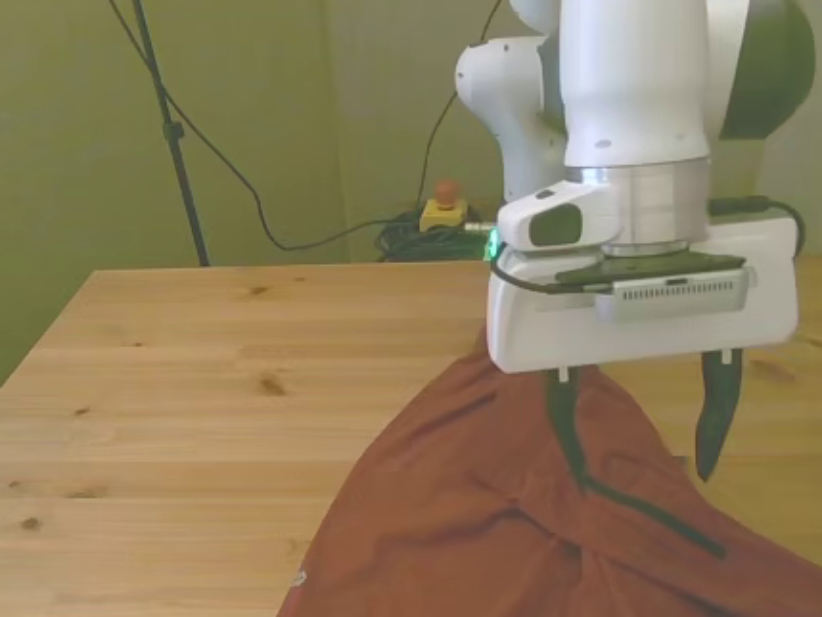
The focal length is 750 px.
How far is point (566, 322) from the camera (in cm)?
47.0
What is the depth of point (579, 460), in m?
0.503
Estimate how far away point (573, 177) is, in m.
0.450
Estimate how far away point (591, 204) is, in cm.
43.4
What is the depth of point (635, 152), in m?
0.422
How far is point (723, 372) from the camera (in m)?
0.491
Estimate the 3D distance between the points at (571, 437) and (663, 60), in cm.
24.1
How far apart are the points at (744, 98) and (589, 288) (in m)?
0.163
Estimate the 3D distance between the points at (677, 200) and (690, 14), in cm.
10.1
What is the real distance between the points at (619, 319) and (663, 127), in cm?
12.0
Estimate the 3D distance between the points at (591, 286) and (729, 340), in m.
0.098
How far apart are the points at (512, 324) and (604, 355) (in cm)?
6.4
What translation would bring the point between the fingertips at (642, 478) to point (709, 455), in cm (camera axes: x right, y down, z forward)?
4.1, -1.9, -1.4
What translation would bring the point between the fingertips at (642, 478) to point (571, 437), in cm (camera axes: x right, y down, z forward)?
-5.4, -3.2, -2.2
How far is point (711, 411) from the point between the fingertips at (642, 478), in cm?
6.7
